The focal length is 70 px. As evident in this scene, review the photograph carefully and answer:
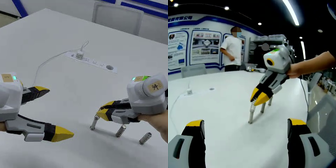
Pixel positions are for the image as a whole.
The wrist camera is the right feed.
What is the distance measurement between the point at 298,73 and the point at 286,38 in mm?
2728

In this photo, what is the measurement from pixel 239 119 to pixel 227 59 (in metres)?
1.344

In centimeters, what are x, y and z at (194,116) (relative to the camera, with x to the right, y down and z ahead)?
(-23.4, 13.6, 21.5)

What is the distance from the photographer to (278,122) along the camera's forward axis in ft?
0.868

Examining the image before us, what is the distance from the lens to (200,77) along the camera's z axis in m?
0.722

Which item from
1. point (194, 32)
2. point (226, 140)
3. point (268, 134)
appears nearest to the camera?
point (226, 140)

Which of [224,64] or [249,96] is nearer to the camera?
[249,96]

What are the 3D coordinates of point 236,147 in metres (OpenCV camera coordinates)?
(-0.039, 0.180, 0.148)

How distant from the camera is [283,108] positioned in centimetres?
36.3

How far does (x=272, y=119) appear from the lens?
0.934 ft

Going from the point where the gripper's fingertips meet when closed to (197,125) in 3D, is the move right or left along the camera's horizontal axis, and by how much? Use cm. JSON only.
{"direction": "left", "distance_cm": 6.2}

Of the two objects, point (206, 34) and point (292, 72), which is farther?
point (206, 34)

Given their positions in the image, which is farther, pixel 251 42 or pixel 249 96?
pixel 251 42

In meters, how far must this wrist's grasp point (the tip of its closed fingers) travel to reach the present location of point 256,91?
0.131

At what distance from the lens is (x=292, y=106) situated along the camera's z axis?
0.389m

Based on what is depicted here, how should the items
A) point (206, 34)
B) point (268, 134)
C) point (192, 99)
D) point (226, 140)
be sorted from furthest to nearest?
point (206, 34) → point (192, 99) → point (268, 134) → point (226, 140)

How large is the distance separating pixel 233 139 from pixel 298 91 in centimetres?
71.9

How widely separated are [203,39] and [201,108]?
2.115m

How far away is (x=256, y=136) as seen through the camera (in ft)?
0.651

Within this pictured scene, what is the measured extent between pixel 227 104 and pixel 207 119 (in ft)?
0.444

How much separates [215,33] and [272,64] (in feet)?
7.697

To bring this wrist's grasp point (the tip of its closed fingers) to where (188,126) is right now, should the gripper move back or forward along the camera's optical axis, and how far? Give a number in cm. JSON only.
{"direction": "back", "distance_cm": 5.9}

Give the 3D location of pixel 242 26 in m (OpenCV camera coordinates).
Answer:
(-0.307, -2.220, 2.230)

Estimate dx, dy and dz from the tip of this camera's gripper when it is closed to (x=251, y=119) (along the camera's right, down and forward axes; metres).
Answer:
(0.008, 0.068, 0.132)

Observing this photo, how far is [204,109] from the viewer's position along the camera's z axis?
0.278 meters

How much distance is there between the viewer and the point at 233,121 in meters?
0.251

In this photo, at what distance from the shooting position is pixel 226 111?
0.299m
